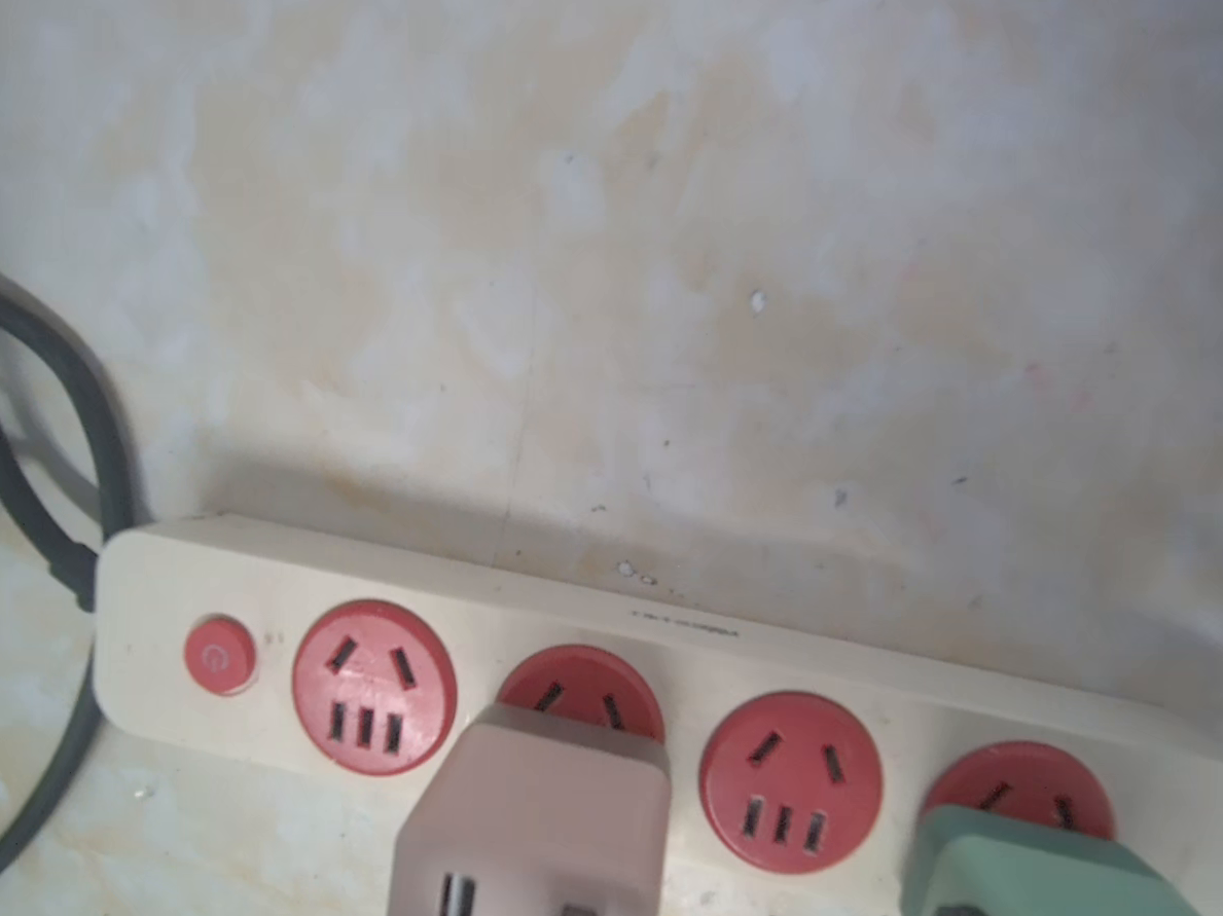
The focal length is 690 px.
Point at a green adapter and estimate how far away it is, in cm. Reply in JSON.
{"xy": [1103, 913], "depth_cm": 11.2}
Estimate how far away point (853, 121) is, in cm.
14.4
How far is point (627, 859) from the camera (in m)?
0.106
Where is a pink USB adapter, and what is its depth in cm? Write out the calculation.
Pixel: (531, 848)
Edges: (401, 828), (660, 892)
Span in pixels = √((660 − 401)² + (892 − 828)²) = 267 px
Real span ≈ 4.0 cm
Depth = focal length × real span / span in pixels = 690 × 4.0 / 267 = 10.3 cm
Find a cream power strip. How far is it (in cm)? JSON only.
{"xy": [686, 623], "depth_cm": 15.2}
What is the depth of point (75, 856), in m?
0.199
